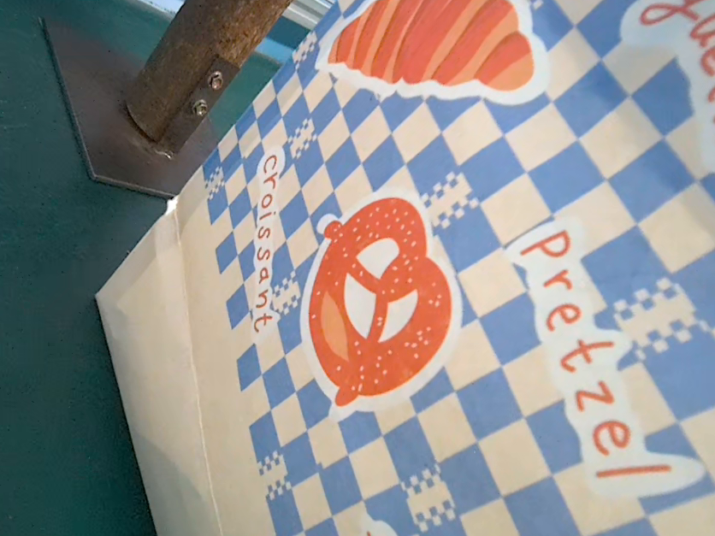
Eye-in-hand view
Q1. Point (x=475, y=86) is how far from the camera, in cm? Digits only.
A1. 16.2

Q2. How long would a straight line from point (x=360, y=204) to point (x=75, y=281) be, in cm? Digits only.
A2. 17.0

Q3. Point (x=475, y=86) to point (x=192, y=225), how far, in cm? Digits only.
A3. 12.2

